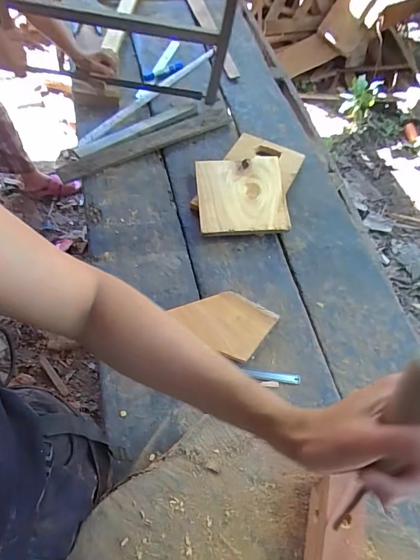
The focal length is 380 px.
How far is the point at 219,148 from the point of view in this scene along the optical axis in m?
1.081

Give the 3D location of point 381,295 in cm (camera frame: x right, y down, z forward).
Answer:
(37.4, 4.3, 86.7)

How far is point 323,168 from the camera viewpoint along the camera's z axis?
3.692 ft

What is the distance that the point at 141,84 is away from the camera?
113.4 centimetres

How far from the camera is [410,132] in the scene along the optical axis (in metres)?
2.163

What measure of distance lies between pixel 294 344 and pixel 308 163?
56.1cm

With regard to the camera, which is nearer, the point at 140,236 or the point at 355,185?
the point at 140,236

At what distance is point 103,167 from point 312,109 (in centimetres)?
153.6

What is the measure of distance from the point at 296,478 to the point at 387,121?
86.36 inches

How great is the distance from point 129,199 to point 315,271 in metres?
0.483

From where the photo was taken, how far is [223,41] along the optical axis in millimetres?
1094

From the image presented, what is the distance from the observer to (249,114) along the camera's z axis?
118.3 centimetres

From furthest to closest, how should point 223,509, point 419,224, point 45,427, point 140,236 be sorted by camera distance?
point 419,224 > point 140,236 > point 223,509 > point 45,427

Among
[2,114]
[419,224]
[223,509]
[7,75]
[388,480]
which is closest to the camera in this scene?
[388,480]

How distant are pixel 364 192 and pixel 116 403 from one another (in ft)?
5.395

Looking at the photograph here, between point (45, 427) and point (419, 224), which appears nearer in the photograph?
point (45, 427)

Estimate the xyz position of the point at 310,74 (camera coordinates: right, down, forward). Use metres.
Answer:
(0.517, -1.053, 2.252)

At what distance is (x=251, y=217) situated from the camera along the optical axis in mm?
927

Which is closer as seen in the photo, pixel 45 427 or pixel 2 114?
pixel 45 427

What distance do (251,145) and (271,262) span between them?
0.354m

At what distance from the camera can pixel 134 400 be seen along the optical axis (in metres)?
0.669

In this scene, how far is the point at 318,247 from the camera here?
36.92 inches

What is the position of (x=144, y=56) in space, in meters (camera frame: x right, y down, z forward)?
(-0.216, -0.689, 1.306)
